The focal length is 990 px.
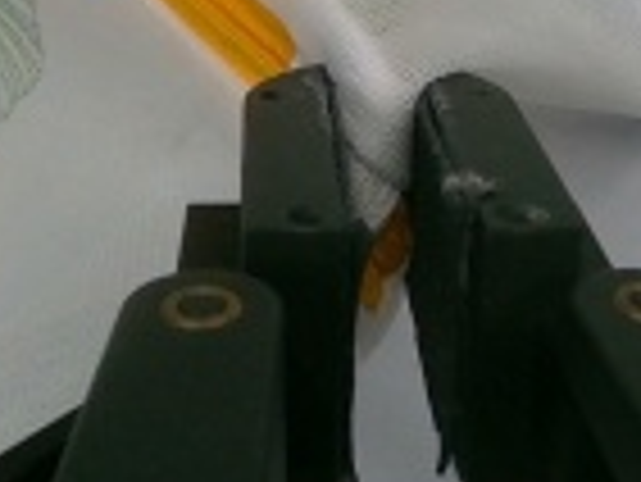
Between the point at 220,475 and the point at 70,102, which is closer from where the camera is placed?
the point at 220,475

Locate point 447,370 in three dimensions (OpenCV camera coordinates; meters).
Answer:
(0.011, 0.011, 0.085)

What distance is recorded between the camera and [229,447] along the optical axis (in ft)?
0.20

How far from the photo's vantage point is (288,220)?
0.08 meters

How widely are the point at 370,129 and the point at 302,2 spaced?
0.076ft

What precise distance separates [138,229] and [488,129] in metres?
0.08

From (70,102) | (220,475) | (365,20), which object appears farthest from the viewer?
(70,102)

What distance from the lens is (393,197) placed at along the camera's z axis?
11.2cm

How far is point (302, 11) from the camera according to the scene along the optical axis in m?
0.12

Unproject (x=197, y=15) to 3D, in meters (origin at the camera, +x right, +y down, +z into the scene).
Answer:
(-0.019, -0.035, 0.148)

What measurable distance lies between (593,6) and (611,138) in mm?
20

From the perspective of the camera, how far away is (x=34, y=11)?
0.561 ft

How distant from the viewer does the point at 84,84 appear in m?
0.17

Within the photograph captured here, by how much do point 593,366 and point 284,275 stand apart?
0.02 meters

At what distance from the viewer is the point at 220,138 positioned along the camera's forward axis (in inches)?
6.29

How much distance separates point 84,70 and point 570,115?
3.22 inches

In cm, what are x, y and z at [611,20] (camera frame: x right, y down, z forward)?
(4.4, -3.3, 14.6)

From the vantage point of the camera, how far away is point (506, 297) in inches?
3.09

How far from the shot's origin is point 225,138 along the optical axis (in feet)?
0.52

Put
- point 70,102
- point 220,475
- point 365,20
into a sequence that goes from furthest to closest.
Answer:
point 70,102
point 365,20
point 220,475

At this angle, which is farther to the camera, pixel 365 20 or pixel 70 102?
pixel 70 102

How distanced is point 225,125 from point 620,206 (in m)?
0.06
